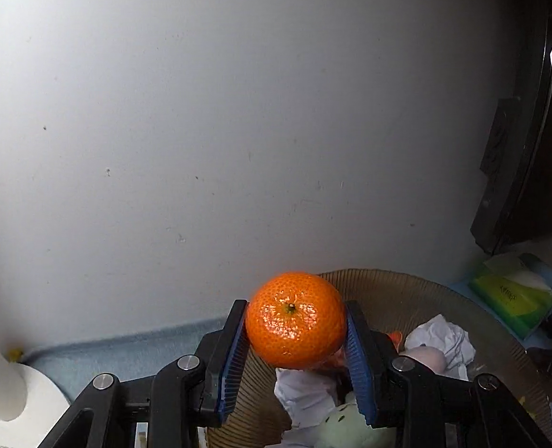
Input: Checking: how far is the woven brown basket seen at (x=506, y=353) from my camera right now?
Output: 18.3 cm
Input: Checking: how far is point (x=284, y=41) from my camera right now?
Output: 19.0 cm
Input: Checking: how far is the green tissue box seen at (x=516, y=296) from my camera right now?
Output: 31.6 cm
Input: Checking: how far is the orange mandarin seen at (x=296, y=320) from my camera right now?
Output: 9.6 cm
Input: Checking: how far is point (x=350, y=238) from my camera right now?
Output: 29.5 cm
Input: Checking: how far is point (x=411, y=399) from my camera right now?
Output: 5.9 cm
